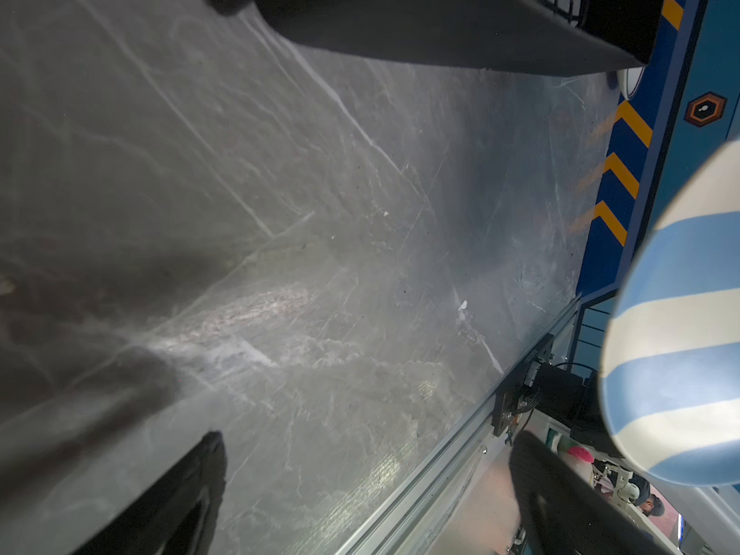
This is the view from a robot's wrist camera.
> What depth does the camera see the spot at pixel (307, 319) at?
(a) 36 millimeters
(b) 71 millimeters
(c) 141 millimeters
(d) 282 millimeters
c
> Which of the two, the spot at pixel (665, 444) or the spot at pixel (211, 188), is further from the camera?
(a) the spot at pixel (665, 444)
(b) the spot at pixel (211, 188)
a
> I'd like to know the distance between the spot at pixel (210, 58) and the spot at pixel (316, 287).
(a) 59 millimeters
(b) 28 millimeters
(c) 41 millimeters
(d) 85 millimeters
d
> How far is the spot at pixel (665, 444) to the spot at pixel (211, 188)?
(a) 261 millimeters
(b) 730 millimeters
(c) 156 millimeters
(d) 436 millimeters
a
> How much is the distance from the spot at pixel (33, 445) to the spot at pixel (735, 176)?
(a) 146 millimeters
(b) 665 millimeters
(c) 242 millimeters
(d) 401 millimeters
c
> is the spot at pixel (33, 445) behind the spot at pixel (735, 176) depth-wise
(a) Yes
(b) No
b
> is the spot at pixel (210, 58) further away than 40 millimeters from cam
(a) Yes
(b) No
a
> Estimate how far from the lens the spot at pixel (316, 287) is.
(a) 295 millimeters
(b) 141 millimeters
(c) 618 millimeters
b
